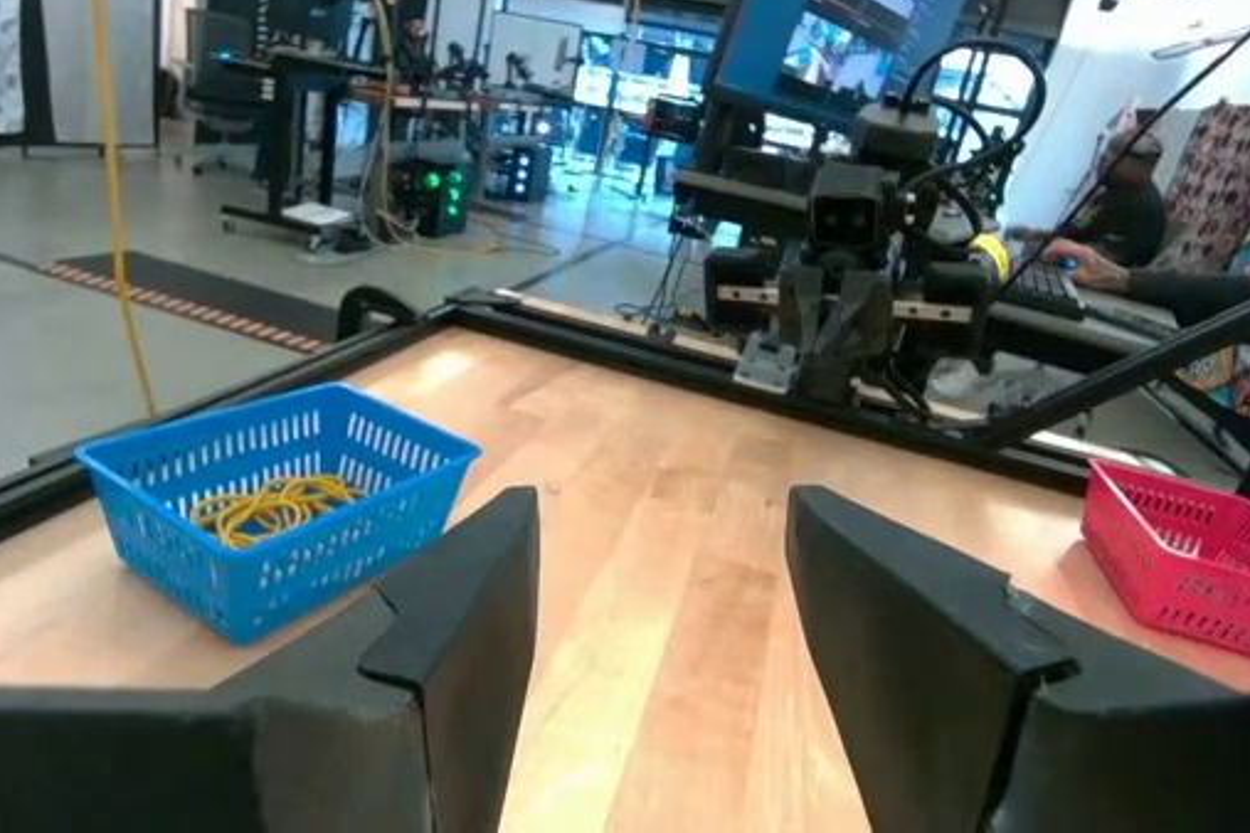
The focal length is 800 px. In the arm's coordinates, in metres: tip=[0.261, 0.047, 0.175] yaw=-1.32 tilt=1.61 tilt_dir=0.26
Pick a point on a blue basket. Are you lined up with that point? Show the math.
Blue basket: pixel (319, 430)
Going straight down, the gripper lands: below the image
Error right in the image ≈ -0.145 m
Error up in the image ≈ 0.327 m
Image right, in the arm's axes = (cos(yaw), sin(yaw)) = (cos(-1.32), sin(-1.32)) = (0.248, -0.969)
Image up, in the arm's axes = (-sin(yaw), cos(yaw)) = (0.969, 0.248)
Move = error right × image right + error up × image up = -0.145 × (0.248, -0.969) + 0.327 × (0.969, 0.248) = (0.281, 0.222) m
New position = tip + move = (0.261, 0.047) + (0.281, 0.222) = (0.542, 0.269) m
Length of the move = √(0.281² + 0.222²) = 0.358 m
Lined up (within 0.02 m)? 0.358 ≥ 0.02, so no
